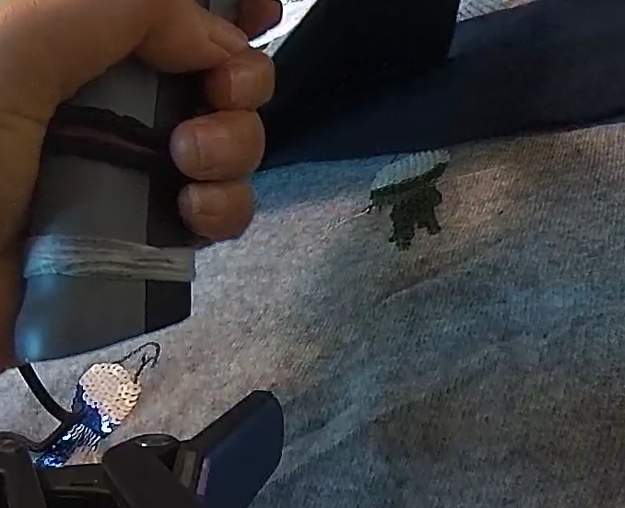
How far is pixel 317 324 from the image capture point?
23.2 cm

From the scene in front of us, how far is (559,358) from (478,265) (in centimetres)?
5.0

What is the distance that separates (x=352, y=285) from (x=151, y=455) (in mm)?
152

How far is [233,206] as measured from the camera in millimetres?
172

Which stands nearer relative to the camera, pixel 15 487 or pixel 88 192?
pixel 15 487

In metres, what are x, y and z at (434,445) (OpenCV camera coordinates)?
(0.030, 0.050, 0.172)

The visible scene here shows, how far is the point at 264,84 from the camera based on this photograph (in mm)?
173

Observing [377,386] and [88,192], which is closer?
[88,192]

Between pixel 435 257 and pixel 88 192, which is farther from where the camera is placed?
pixel 435 257

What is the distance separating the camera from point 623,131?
229 mm

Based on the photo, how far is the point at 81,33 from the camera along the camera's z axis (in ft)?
0.432

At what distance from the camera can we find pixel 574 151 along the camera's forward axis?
0.770 ft

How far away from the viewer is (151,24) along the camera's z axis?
5.70 inches

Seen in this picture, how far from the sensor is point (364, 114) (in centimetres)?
32.3

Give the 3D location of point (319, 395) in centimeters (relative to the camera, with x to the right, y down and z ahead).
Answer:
(0.1, 4.3, 20.7)

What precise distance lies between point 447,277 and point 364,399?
50mm

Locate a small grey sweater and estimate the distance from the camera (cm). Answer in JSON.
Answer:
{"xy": [529, 306], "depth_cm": 19.2}
